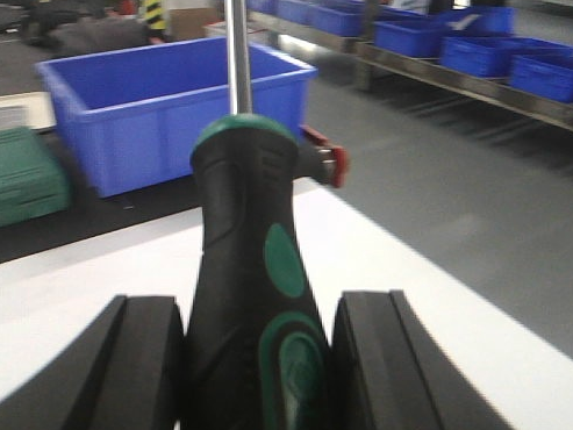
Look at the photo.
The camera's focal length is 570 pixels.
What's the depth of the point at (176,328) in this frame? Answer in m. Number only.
0.10

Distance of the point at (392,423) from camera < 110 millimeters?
yep

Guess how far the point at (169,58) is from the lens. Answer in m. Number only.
1.31

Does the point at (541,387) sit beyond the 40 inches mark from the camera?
nope

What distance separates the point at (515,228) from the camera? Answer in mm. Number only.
2426

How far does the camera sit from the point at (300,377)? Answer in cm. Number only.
10

